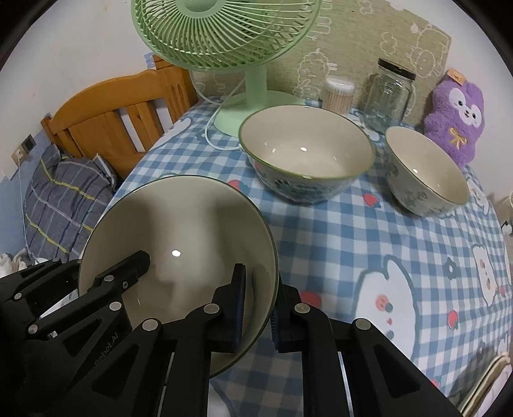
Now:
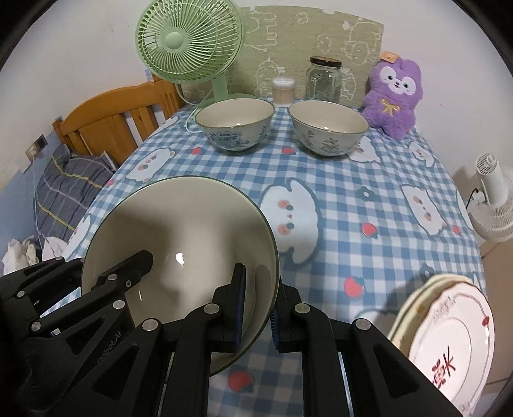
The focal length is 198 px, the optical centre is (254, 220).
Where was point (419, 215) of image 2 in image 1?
[483, 284]
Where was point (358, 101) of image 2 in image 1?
[414, 118]
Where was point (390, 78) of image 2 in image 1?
[460, 103]
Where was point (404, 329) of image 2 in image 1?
out of view
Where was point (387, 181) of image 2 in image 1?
[464, 245]
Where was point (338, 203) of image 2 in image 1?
[431, 290]
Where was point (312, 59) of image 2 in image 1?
[381, 62]
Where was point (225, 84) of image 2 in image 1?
[264, 78]
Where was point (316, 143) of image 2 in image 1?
[421, 205]
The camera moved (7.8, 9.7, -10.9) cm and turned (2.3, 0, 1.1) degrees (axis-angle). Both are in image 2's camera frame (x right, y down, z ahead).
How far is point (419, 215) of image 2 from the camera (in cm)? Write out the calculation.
Match in image 1: (483, 284)
Lens distortion: too large to triangulate
Depth: about 21.9 cm
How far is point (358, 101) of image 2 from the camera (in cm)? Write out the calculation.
Match in image 1: (414, 118)
Lens distortion: too large to triangulate
Depth: about 41.1 cm
